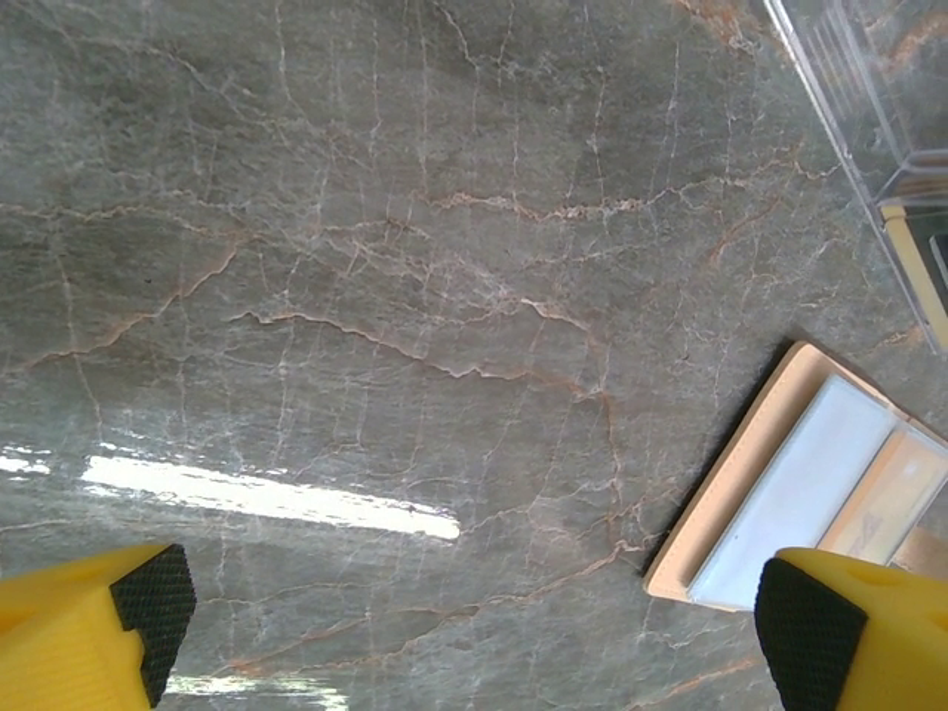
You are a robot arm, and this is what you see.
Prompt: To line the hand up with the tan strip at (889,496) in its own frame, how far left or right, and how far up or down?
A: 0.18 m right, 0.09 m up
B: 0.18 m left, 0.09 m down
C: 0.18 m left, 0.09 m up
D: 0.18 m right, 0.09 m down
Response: D

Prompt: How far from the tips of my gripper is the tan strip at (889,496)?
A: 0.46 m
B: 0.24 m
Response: B

